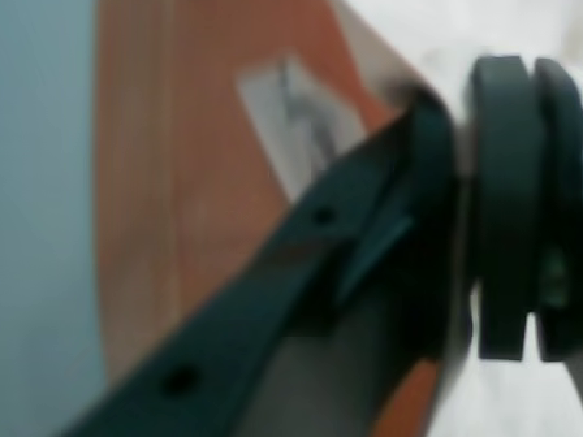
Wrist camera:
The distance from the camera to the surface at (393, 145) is 10.1 cm.
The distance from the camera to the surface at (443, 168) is 9.5 cm.
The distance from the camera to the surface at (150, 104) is 19.8 cm.
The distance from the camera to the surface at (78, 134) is 19.8 cm.
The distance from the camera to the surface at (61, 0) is 19.5 cm.
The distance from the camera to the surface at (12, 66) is 19.6 cm.
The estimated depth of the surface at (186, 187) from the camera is 19.9 cm.
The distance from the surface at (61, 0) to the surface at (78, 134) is 3.4 cm.
